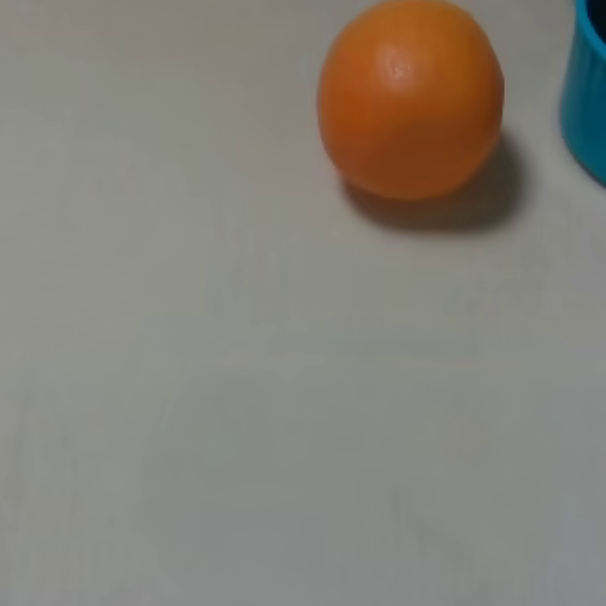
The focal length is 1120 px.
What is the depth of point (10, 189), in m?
0.444
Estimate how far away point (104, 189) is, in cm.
44.4
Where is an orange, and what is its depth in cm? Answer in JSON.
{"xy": [409, 91], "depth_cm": 38.2}
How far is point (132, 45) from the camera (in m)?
0.492
